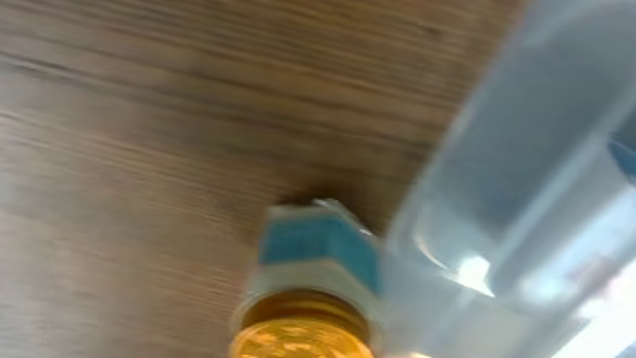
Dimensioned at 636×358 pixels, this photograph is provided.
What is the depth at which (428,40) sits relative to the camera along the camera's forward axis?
0.478 ft

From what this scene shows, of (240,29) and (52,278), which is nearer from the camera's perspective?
(240,29)

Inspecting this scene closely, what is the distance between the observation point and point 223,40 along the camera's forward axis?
0.491 feet

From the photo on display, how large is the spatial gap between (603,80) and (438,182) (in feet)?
0.17

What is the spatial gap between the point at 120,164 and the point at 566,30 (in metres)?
0.14

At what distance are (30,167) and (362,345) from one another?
0.405 ft

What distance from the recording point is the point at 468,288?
0.19 metres

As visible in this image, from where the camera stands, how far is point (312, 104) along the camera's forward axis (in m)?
0.16

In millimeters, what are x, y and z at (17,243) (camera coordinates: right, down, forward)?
(-111, 24, 197)

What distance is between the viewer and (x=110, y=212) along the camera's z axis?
186 mm

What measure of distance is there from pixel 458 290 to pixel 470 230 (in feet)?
0.09

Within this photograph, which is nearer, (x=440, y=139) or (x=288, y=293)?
(x=288, y=293)

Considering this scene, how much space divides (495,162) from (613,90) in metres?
0.04

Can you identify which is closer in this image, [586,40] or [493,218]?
[586,40]

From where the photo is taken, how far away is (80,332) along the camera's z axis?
223 millimetres

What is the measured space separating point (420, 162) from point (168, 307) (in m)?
0.12

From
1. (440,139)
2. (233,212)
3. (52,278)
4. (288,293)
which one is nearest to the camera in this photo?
(288,293)

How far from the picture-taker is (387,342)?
0.21 meters

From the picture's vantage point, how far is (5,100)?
0.540 feet

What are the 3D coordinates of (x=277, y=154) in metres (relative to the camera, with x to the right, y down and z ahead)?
(-0.013, -0.007, 0.168)

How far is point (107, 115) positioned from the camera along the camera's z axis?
0.17 metres

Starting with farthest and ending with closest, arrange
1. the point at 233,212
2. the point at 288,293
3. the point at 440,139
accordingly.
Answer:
the point at 233,212, the point at 440,139, the point at 288,293

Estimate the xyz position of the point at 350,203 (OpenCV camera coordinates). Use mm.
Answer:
(11, 8, 177)
